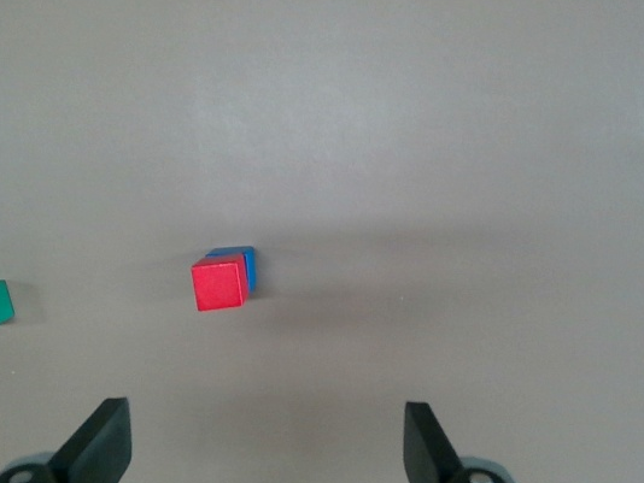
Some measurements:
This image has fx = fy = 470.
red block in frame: true
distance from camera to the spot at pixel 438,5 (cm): 53.2
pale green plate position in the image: pale green plate not found
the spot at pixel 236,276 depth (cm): 47.9
